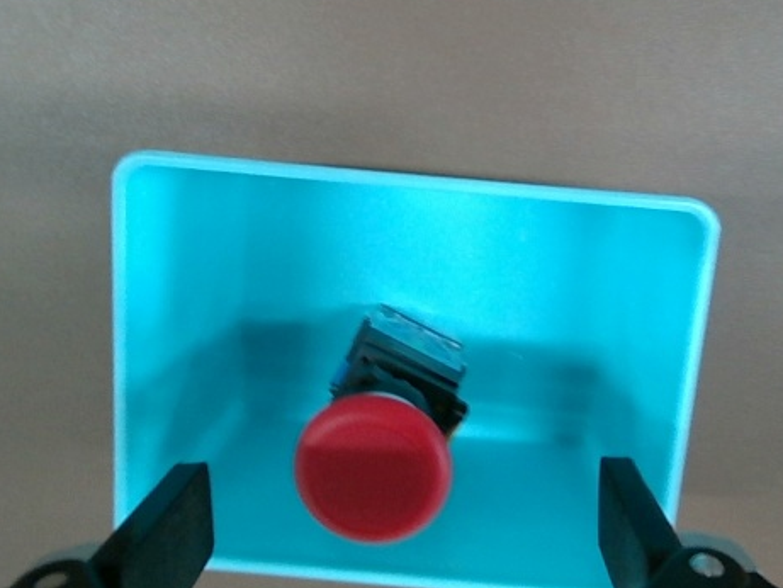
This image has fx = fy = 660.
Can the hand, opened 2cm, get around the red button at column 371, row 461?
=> no
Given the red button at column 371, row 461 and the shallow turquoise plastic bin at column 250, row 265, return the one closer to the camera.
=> the red button
